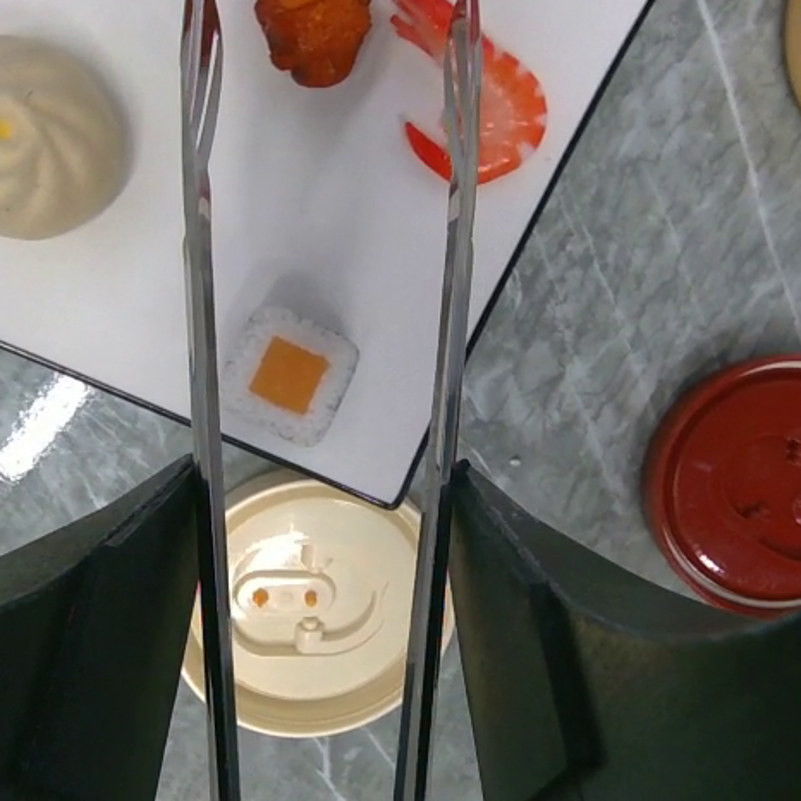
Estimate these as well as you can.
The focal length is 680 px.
the red lid side relative to gripper (left/right)	Right.
the sushi roll vs the white plate seen at column 330, row 215 nearest fingers	The sushi roll.
the red lid along-axis offset from fingertips	8.0 cm.
